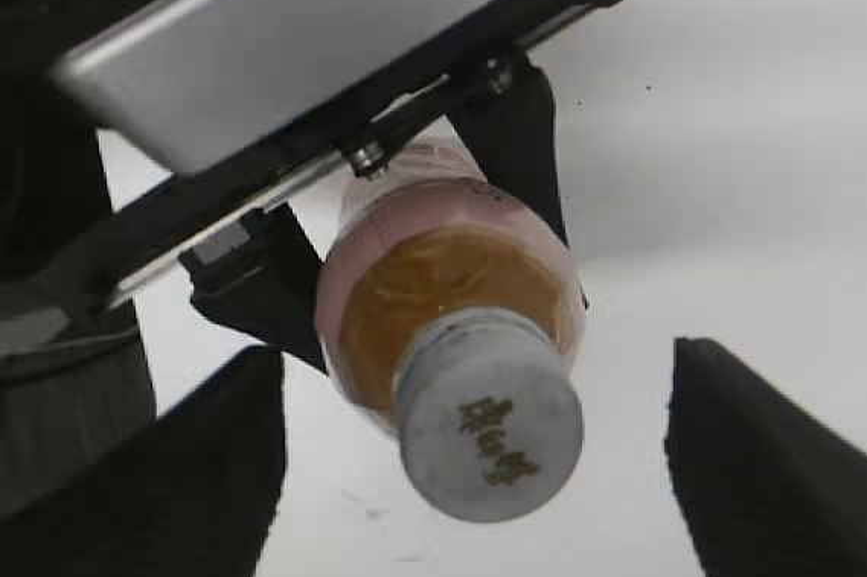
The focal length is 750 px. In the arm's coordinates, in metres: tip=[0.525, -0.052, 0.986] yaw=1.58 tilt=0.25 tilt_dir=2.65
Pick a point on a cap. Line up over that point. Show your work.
Cap: at (489, 414)
Spot straight below the gripper: (483, 398)
Offset right in the image ≈ 0.000 m
Offset up in the image ≈ 0.001 m
Image right, in the arm's axes = (cos(yaw), sin(yaw)) = (cos(1.58), sin(1.58)) = (-0.009, 1.000)
Image up, in the arm's axes = (-sin(yaw), cos(yaw)) = (-1.000, -0.009)
Move = offset right × image right + offset up × image up = 0.000 × (-0.009, 1.000) + 0.001 × (-1.000, -0.009) = (-0.001, 0.000) m
New position = tip + move = (0.525, -0.052) + (-0.001, 0.000) = (0.524, -0.052) m
Length of the move = √((-0.001)² + 0.000²) = 0.001 m
Lined up to begin with (within 0.02 m)? 0.001 < 0.02, so yes
